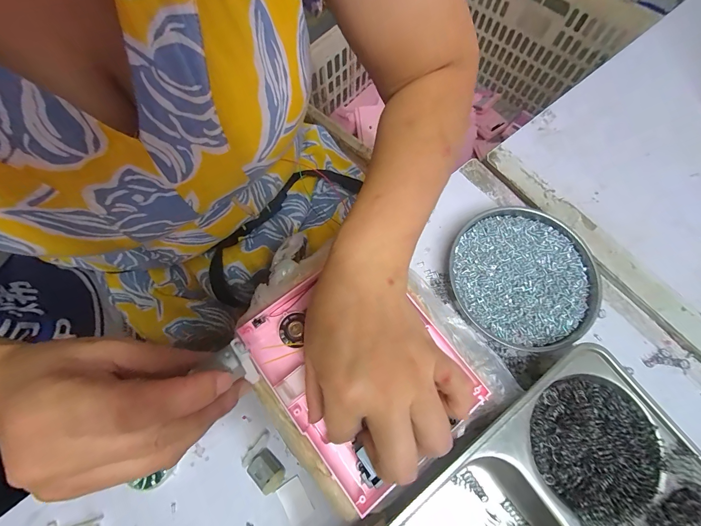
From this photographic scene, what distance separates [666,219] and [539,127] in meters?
0.159

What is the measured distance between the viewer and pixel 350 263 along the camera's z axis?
20.6cm

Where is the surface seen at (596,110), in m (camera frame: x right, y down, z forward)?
(0.294, -0.182, 0.375)

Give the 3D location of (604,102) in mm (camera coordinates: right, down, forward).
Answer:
(304, -193, 377)

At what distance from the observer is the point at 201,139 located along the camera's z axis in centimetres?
19.2

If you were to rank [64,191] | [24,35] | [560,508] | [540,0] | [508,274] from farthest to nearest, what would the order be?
[540,0] > [508,274] > [560,508] > [64,191] > [24,35]

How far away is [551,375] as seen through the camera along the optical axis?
24.8 cm

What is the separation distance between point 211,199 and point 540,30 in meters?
1.255

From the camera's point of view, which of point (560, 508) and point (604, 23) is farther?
point (604, 23)

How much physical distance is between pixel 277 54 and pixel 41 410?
0.219 m

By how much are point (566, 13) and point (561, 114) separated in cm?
87.8

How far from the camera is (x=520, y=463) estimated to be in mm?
231

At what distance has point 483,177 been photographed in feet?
1.157

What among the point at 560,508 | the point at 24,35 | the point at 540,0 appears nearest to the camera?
the point at 24,35

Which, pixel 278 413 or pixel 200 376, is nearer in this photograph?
pixel 200 376

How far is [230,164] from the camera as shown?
0.218 meters

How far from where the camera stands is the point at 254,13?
175 mm

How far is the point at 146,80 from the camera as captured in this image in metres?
0.156

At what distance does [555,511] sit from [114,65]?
0.399 metres

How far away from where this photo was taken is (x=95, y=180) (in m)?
0.172

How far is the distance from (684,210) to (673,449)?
9.38 inches

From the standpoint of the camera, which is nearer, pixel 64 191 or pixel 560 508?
pixel 64 191

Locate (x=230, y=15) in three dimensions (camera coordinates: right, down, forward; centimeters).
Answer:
(-6.3, -13.0, 16.6)
